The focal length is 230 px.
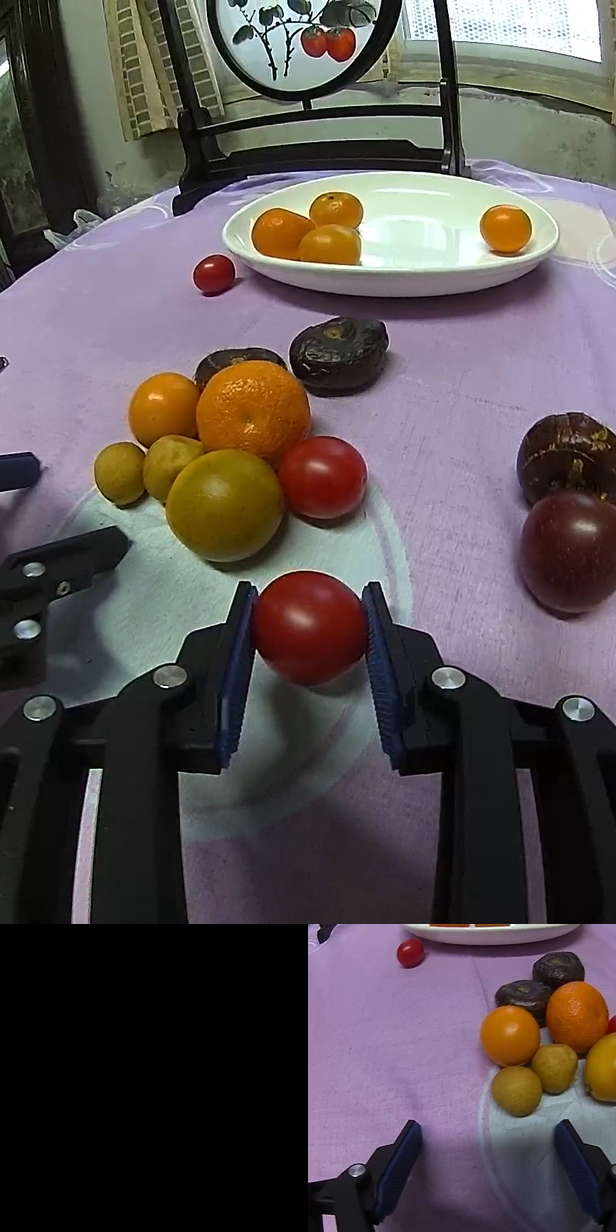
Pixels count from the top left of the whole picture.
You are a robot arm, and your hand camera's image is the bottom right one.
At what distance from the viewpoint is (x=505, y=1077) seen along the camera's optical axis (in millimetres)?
117

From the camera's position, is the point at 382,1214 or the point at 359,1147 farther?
the point at 359,1147

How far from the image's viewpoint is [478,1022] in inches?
6.43

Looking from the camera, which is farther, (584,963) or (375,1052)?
(584,963)

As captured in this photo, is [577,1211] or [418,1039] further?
[418,1039]

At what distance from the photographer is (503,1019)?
12.4 centimetres

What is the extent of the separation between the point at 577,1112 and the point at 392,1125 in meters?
0.108

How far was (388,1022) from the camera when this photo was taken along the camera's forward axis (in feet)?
0.583

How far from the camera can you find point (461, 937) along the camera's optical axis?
18.9cm

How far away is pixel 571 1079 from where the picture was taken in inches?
4.67

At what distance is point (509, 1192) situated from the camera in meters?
0.105

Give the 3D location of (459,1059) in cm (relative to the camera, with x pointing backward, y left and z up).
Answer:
(-15.0, 0.2, 1.2)

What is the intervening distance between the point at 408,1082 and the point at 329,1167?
0.078m

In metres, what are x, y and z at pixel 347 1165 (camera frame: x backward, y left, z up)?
(-0.123, 0.071, -0.053)

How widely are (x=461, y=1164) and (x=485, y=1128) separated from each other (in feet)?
0.078

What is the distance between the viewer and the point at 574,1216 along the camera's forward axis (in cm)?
9.1
